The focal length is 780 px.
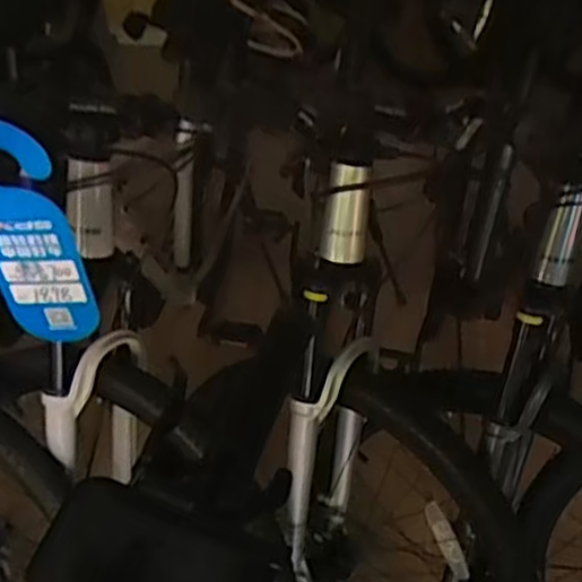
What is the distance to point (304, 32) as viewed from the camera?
2.63 meters

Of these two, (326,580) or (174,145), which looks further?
(326,580)

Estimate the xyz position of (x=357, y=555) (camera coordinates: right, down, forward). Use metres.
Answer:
(0.103, 0.412, 1.185)

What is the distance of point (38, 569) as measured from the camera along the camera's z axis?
34.2cm

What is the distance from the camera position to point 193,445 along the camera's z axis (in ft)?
3.32

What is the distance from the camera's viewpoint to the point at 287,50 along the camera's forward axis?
103.63 inches

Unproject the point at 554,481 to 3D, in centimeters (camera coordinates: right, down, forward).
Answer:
(35.9, 26.0, 102.5)

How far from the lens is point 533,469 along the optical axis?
101.7 cm

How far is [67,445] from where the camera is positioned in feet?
3.48

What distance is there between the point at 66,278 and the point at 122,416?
0.36 meters

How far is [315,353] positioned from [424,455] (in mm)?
194

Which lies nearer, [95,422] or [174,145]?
[174,145]

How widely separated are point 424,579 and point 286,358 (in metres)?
0.39

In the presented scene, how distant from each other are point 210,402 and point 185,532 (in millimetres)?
678

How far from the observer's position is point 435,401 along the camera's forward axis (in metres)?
1.08

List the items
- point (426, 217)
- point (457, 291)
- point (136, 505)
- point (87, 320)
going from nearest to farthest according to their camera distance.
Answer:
1. point (136, 505)
2. point (87, 320)
3. point (457, 291)
4. point (426, 217)

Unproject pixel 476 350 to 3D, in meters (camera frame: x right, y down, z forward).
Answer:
(0.394, 0.127, 1.633)

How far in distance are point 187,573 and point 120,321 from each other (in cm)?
76.7

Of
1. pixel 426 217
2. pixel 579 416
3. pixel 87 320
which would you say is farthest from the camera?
pixel 426 217

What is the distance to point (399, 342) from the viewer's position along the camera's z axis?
208.0cm

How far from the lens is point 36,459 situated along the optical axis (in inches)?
41.15

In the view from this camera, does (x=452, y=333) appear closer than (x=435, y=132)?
No

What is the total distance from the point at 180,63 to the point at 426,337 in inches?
27.23
